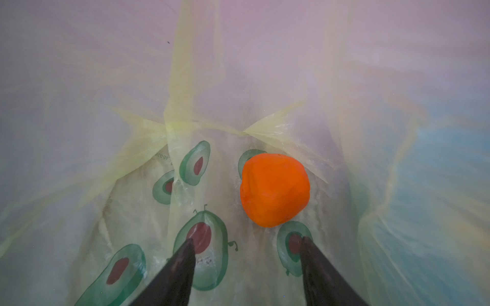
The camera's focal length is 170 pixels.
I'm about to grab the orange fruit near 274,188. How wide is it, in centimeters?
7.1 cm.

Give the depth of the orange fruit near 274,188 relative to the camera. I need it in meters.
0.163 m.

